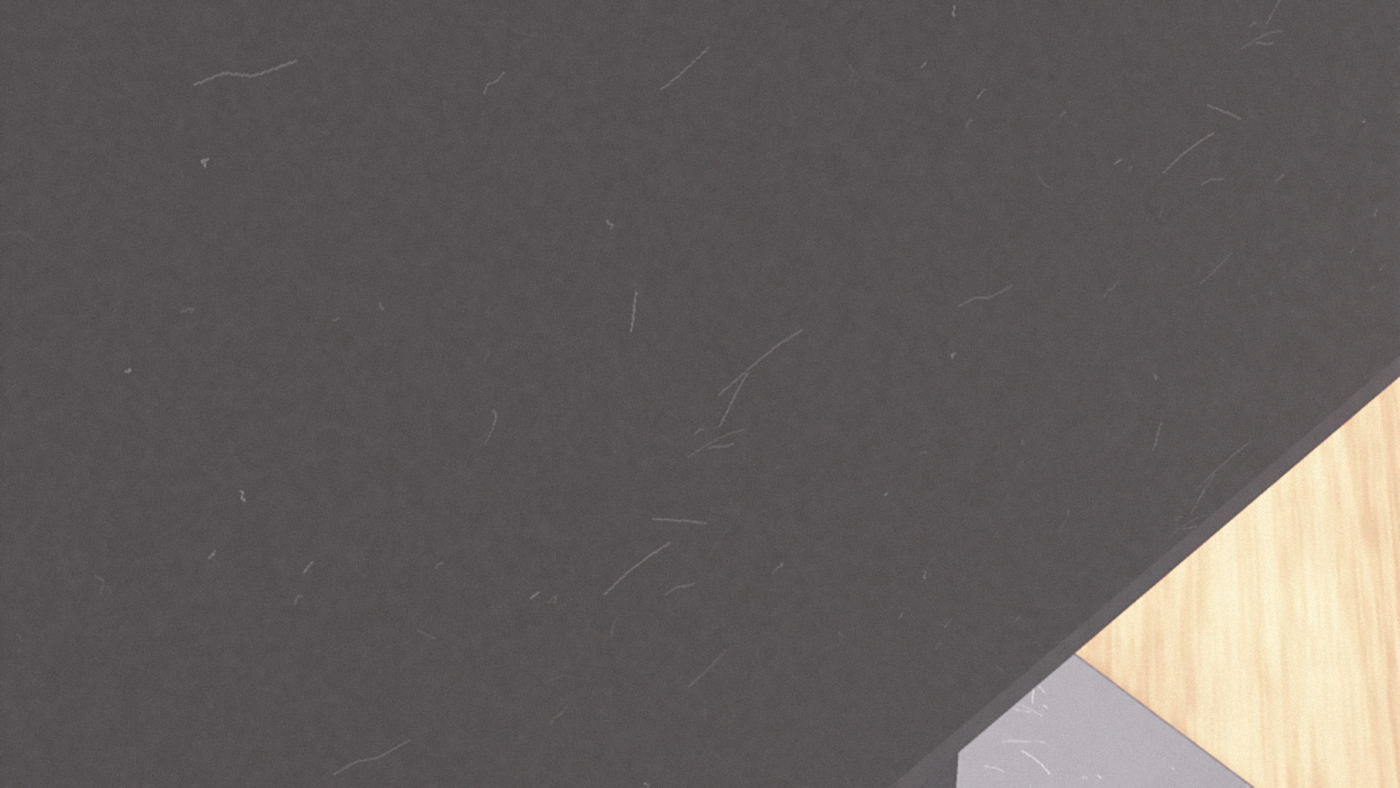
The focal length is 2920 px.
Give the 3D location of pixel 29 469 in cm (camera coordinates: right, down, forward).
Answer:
(-8.9, 1.0, 38.9)

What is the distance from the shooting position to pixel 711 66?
0.452 m

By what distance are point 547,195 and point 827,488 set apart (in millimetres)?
134

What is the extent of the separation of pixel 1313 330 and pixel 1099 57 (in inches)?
6.71

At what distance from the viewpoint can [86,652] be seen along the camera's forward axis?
0.419m

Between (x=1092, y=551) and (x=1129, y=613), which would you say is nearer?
(x=1092, y=551)

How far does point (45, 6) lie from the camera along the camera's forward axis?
13.63 inches

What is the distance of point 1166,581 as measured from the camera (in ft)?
2.704

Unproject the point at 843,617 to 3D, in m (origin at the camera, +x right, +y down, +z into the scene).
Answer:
(0.029, 0.045, 0.590)

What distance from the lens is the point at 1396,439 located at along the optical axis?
2.814 ft

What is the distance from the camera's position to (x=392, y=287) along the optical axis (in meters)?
0.424

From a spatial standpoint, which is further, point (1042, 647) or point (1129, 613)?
point (1129, 613)

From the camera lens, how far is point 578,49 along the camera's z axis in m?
0.425

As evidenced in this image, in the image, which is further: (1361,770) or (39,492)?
(1361,770)

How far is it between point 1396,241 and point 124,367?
390mm

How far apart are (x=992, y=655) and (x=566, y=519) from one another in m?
0.188

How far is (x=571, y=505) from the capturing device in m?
0.492

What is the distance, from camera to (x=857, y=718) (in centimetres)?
62.1

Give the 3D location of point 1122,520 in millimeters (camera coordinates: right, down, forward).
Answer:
(97, 29, 667)

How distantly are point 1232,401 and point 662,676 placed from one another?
189 millimetres

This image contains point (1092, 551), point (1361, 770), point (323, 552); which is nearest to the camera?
point (323, 552)

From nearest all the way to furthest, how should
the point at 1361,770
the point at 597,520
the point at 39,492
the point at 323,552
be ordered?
the point at 39,492, the point at 323,552, the point at 597,520, the point at 1361,770

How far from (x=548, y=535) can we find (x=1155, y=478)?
218 mm
